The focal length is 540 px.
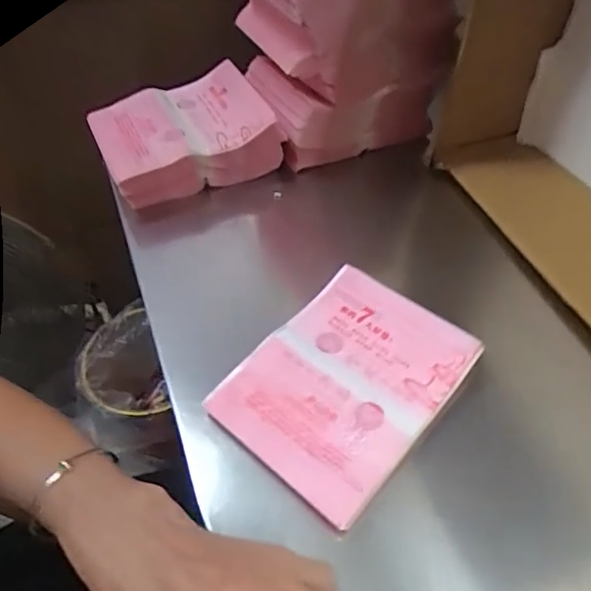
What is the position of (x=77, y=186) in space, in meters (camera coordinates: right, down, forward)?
(-0.355, -0.176, 0.876)

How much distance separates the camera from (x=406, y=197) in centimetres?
54.9

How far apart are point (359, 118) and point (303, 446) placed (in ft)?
1.02

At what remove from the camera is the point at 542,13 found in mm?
465

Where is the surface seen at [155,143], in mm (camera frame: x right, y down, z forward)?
(-130, -141, 502)

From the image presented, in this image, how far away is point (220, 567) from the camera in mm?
261

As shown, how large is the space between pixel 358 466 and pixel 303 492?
39mm

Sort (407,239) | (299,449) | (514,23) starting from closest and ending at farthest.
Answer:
1. (299,449)
2. (514,23)
3. (407,239)

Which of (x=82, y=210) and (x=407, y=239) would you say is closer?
(x=407, y=239)

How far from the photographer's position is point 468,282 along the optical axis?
0.55 m

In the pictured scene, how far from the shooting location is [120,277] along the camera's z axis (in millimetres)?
990

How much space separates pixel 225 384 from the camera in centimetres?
37.8

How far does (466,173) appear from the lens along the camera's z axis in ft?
1.74

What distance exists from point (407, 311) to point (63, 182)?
69.1 cm

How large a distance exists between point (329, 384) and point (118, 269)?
697mm

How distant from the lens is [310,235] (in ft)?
1.93

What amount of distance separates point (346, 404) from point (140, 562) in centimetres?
15.9

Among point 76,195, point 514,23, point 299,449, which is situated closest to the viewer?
point 299,449

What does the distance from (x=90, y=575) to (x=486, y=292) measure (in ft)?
1.40

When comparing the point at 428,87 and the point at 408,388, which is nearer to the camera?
the point at 408,388

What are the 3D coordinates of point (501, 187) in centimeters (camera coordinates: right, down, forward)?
(19.9, -10.4, 52.1)

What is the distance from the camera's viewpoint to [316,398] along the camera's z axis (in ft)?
1.21

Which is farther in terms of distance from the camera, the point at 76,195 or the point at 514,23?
the point at 76,195
